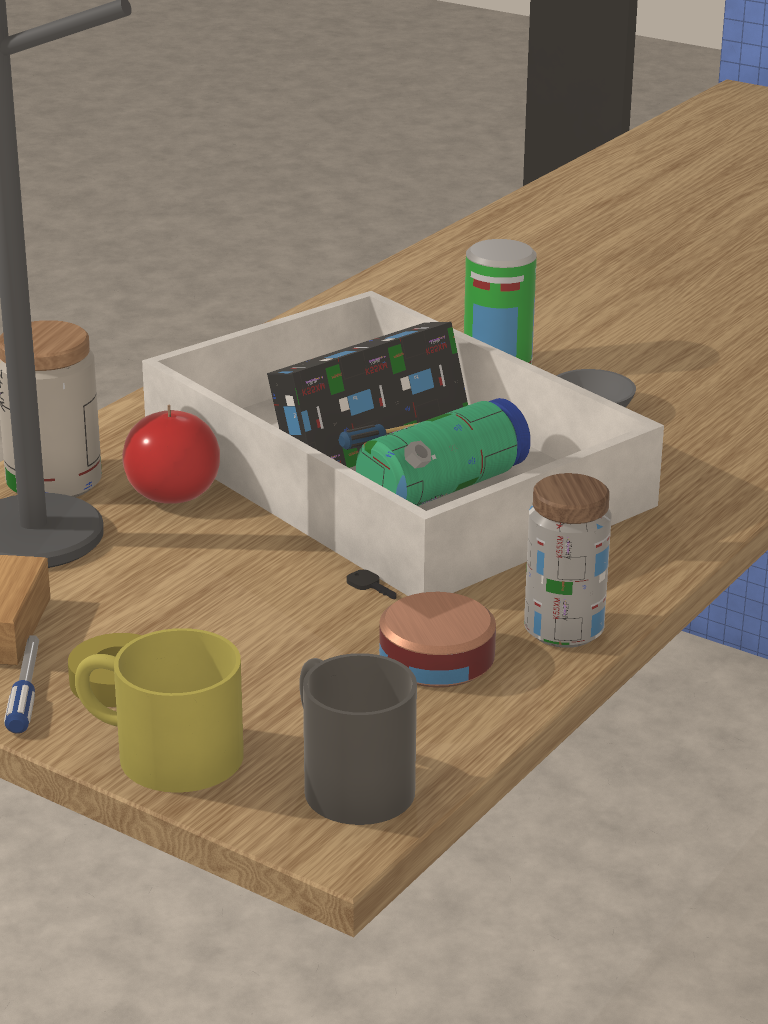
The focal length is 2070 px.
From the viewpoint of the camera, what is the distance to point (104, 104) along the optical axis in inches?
225.71

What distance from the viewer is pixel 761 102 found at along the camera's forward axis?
2761mm

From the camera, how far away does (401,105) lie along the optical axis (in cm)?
574.2

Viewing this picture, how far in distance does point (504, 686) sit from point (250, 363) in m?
0.516

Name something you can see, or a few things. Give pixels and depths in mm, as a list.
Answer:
- can (439, 637): 1484 mm
- key (368, 582): 1615 mm

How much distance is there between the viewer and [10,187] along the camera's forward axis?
1534 mm

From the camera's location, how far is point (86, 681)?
4.627 ft

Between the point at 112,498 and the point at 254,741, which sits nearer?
the point at 254,741

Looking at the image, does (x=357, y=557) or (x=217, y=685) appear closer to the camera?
(x=217, y=685)

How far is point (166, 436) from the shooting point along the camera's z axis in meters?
1.695

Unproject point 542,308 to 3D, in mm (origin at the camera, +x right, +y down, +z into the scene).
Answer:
(163, -209, 2122)

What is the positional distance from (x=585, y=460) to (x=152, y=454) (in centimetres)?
35.3

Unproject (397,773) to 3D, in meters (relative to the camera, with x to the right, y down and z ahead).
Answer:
(0.009, 0.169, 1.337)

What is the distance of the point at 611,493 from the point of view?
5.552 feet

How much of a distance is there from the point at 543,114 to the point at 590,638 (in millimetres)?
2619

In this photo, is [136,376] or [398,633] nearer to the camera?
[398,633]

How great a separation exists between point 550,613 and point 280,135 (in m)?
4.138

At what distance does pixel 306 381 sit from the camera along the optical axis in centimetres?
173.2
